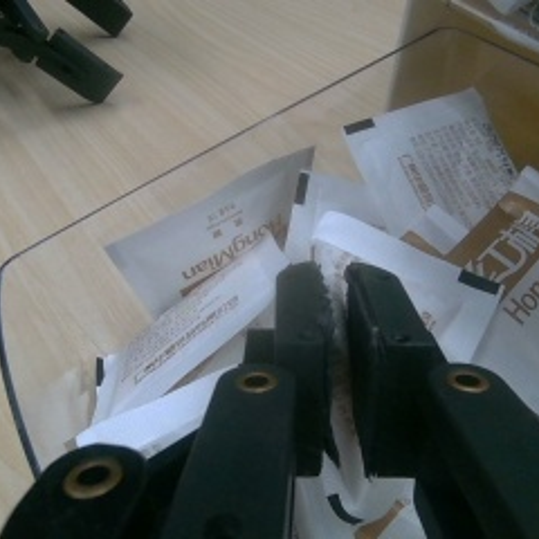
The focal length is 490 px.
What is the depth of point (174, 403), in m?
0.090
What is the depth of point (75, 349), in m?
0.172
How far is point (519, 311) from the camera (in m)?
0.120
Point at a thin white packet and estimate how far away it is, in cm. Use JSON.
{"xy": [427, 151], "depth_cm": 15.3}
